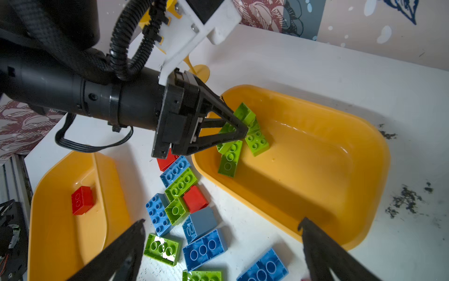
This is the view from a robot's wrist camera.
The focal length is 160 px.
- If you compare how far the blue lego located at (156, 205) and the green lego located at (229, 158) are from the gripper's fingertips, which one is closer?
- The green lego.
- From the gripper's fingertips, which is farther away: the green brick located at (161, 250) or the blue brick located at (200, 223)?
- The green brick.
